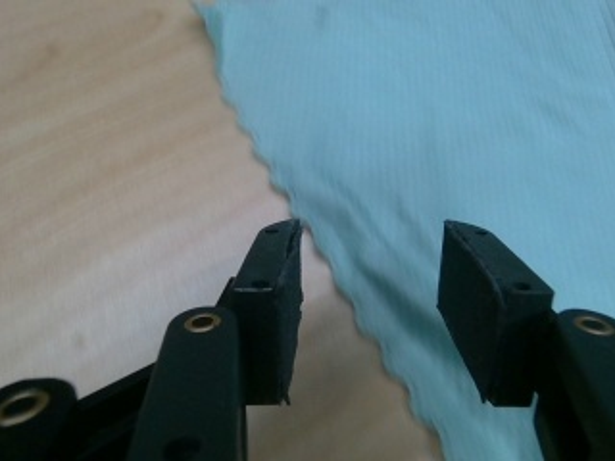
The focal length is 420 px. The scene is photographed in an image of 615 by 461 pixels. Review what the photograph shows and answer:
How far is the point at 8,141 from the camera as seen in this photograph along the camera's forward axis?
148 mm

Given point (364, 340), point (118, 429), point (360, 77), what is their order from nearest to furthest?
point (118, 429)
point (364, 340)
point (360, 77)

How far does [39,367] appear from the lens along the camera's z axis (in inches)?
4.58

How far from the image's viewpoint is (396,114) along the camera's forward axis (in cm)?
15.4

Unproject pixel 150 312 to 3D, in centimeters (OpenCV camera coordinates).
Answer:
(-4.5, 2.4, 12.3)

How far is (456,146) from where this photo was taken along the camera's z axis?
0.15m

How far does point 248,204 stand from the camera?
0.14 metres

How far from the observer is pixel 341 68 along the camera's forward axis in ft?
0.54

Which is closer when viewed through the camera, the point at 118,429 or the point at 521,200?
the point at 118,429

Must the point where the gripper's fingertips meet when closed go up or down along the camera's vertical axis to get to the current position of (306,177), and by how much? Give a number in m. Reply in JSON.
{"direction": "up", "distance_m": 0.025}

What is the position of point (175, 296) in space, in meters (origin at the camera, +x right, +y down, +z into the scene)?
(-0.039, 0.020, 0.125)

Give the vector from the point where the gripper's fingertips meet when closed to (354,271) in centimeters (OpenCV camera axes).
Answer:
(-0.2, 0.6, 1.6)

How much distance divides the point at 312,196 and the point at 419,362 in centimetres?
6.2

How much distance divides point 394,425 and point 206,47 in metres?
0.15

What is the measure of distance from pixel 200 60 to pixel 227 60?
0.034 ft

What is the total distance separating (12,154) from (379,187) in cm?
12.5

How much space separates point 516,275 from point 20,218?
0.14 metres

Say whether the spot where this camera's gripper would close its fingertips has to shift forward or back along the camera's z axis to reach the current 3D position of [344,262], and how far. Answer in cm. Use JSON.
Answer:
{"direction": "forward", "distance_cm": 1.8}

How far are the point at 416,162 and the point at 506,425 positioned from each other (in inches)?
3.40

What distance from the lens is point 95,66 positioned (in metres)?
0.16

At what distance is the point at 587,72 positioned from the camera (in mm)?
164

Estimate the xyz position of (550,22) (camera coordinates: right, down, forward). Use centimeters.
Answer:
(10.8, -9.2, 17.7)

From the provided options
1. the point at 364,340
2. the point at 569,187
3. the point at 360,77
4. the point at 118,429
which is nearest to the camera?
the point at 118,429

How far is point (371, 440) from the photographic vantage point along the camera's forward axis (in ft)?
0.35

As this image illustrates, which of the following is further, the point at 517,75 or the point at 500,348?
the point at 517,75

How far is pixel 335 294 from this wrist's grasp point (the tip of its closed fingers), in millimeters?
20

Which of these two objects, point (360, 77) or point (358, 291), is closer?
point (358, 291)
